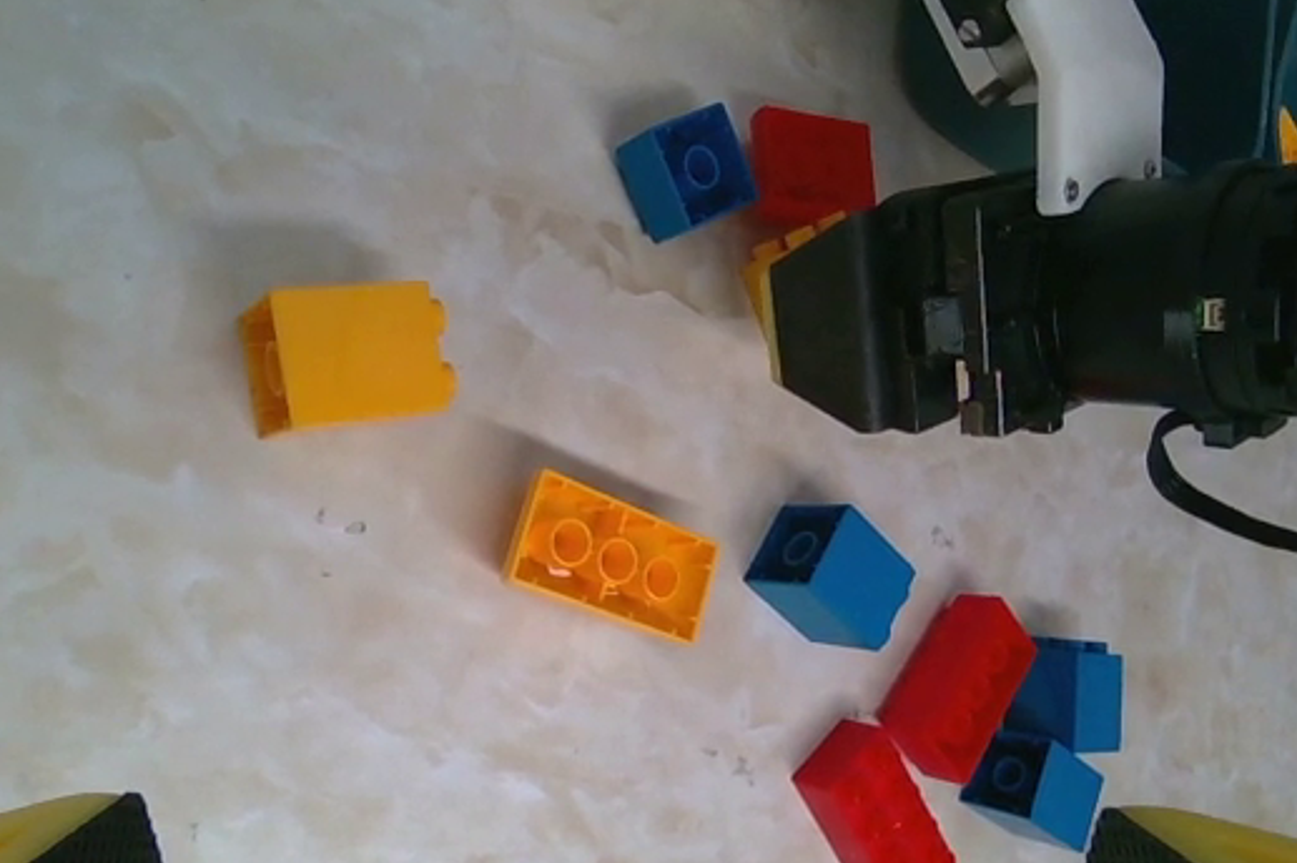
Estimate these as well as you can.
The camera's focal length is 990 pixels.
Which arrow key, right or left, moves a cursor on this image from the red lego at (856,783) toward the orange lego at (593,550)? Left
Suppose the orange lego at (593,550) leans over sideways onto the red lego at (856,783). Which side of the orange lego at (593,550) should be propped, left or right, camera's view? Right
